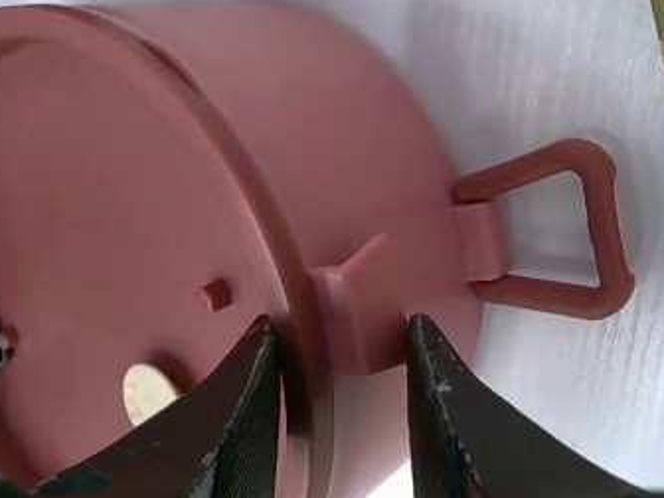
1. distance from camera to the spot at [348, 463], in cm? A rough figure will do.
16
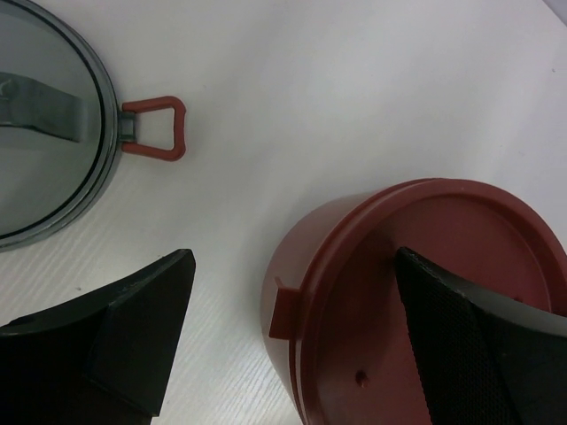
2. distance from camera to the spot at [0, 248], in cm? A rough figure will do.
18
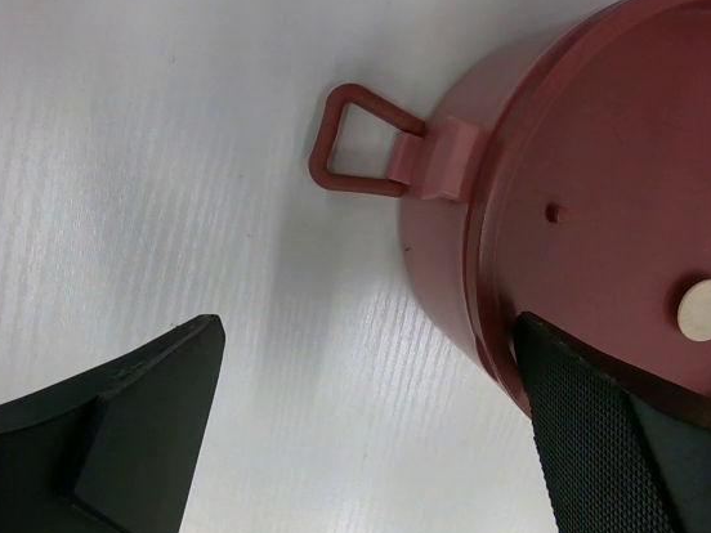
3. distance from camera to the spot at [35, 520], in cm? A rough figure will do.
7
